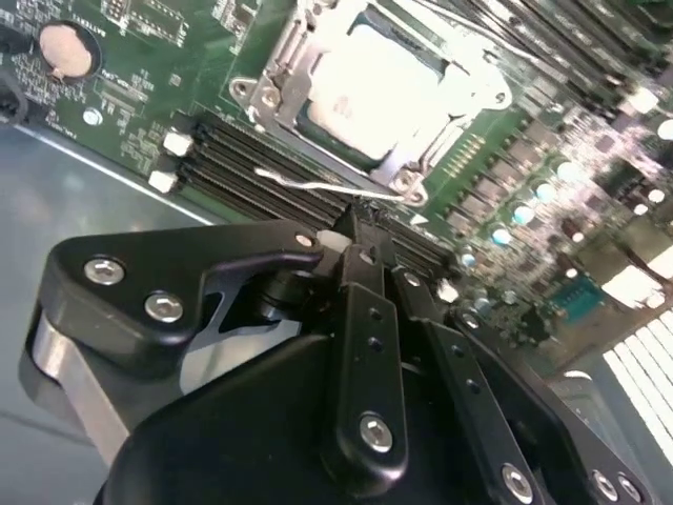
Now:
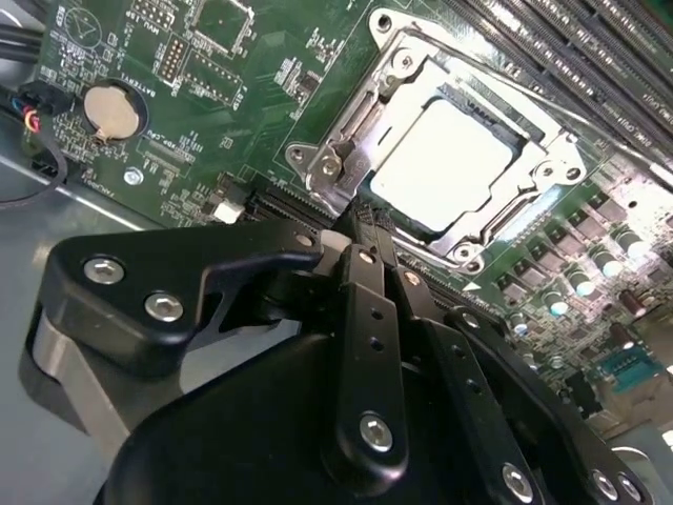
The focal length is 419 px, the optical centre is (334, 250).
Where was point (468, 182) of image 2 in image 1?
[399, 108]
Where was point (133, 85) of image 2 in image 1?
[84, 26]
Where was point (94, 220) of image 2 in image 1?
[56, 157]
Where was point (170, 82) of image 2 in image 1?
[118, 21]
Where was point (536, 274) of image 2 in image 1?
[476, 201]
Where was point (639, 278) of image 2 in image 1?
[577, 205]
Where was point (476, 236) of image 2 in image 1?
[415, 165]
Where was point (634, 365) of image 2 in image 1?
[581, 296]
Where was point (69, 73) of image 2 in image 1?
[25, 15]
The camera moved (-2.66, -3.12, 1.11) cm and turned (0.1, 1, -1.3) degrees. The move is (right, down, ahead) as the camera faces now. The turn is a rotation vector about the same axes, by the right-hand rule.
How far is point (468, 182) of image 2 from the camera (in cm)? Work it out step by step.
Match in image 1: (399, 108)
Lens distortion: small
With the camera's turn undone = (399, 108) rotated by (-0.1, -1, 1.3) degrees = (395, 111)
Shift in x = 395 - 468 = -73 px
Pixels from centre = 395 - 334 = 61 px
Depth = (focal length × move right - pixels from centre × move ahead) / shift = (419 × (-2.66) - 61 × 1.11) / (-73) = (-1114.54 - 67.71) / (-73) = -1182.25 / (-73) = 16.2 cm
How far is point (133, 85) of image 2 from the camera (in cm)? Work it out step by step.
Match in image 1: (84, 26)
Lens distortion: small
With the camera's turn undone = (84, 26) rotated by (-0.1, -1, 1.3) degrees = (79, 19)
Shift in y = 19 - 85 = -66 px
Pixels from centre = 19 - 250 = -231 px
Depth = (focal length × move down - pixels from centre × move ahead) / shift = (419 × (-3.12) - (-231) × 1.11) / (-66) = (-1307.28 - (-256.41)) / (-66) = -1050.87 / (-66) = 15.9 cm
